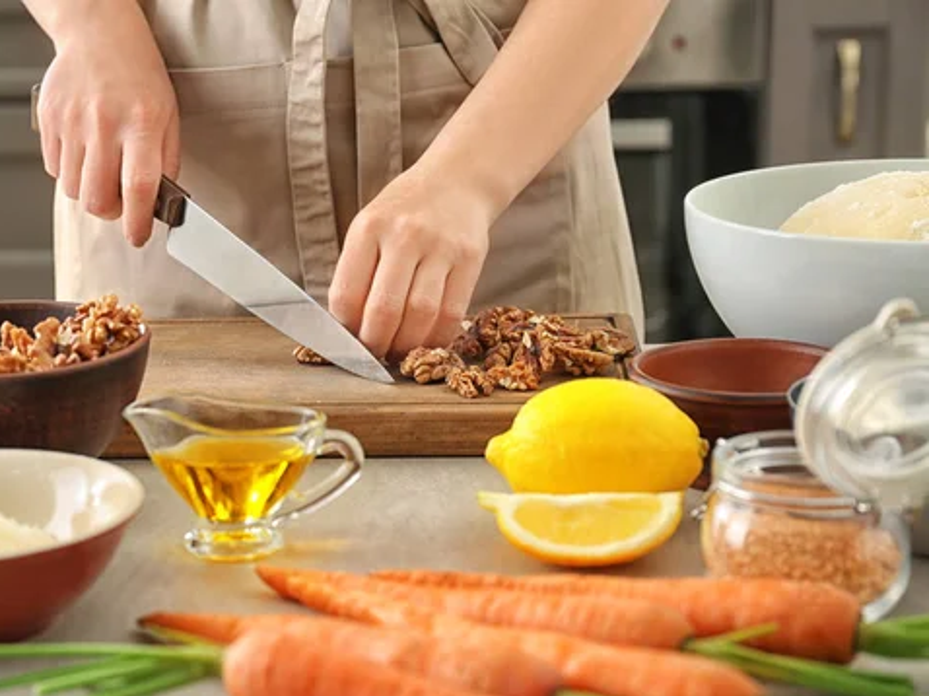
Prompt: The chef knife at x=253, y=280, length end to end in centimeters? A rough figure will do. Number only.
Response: 28

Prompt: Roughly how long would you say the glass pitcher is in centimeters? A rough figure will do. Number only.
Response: 12

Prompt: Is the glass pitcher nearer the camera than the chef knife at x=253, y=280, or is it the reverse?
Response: glass pitcher

